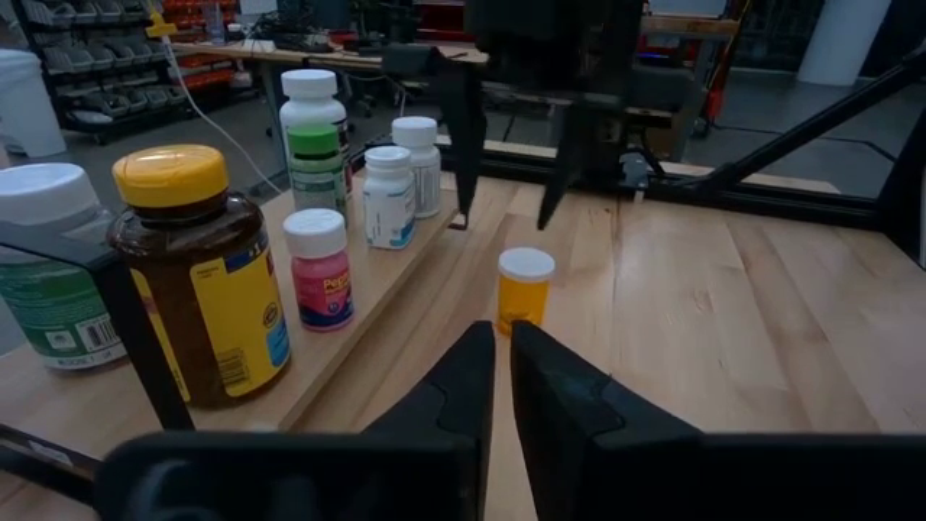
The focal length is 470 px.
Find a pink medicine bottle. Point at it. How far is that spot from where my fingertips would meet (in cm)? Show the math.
Where the fingertips would meet: pixel (509, 347), depth: about 11.0 cm
Pink medicine bottle: pixel (313, 226), depth: about 29.3 cm
Forward = object depth - fingertip depth = 29.3 - 11.0 = 18.3 cm
Right of the fingertips: about -10.6 cm
Down from the fingertips: about -4.3 cm
Total distance = sqrt(forward^2 + right^2 + down^2) = sqrt(18.3^2 + (-10.6)^2 + (-4.3)^2) = 21.6 cm
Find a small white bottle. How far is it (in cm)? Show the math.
Pixel: (391, 180)
Edges: (389, 146), (389, 248)
Size in the image = 248 - 146 = 102 px
Real size: about 8.9 cm
Distance from the camera = focal length * real size / size in the image = 470 * 8.9 / 102 = 41.0 cm
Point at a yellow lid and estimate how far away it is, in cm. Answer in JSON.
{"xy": [168, 175], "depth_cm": 20.8}
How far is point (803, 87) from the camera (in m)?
4.736
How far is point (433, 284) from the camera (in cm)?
46.7
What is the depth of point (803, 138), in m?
0.586
